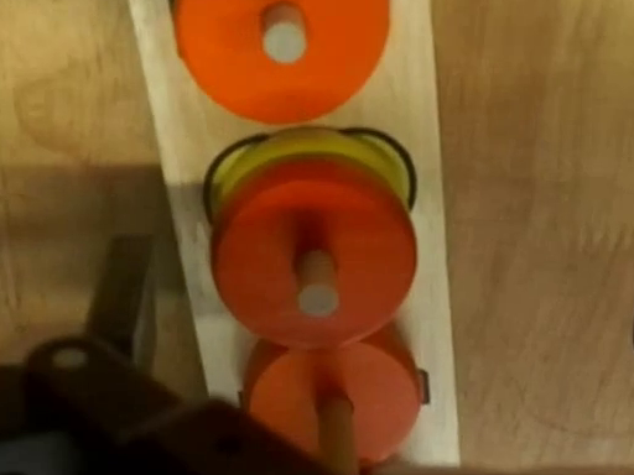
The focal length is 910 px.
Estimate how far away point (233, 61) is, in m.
0.152
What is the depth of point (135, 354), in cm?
12.8
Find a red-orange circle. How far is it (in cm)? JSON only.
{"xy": [317, 204], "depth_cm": 15.3}
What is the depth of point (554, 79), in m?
0.177
